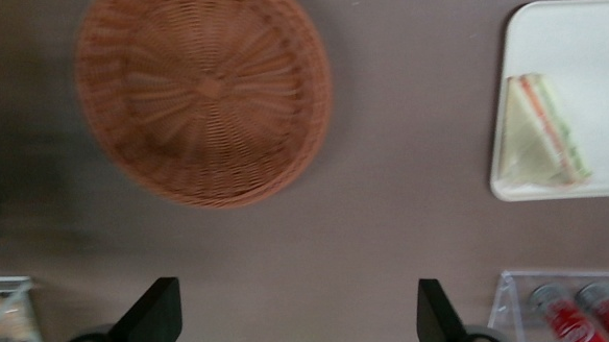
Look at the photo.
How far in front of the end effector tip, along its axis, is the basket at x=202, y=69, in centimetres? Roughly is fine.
about 35 cm

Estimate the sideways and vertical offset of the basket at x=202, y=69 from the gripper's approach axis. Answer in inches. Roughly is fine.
left by 6 in and up by 4 in

